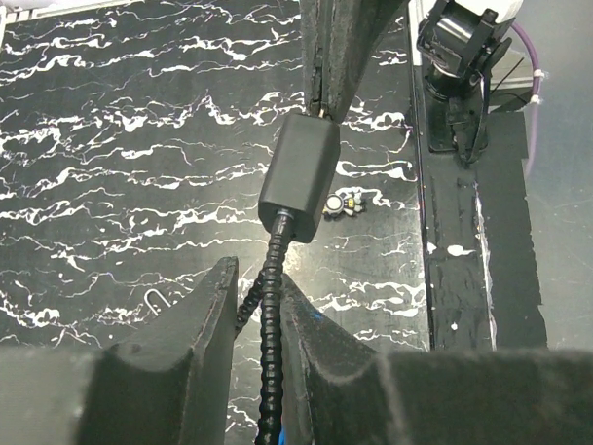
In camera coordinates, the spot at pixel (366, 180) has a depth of 0.566 metres.
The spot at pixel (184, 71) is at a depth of 0.653 metres.
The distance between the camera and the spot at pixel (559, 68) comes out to 0.571 metres.
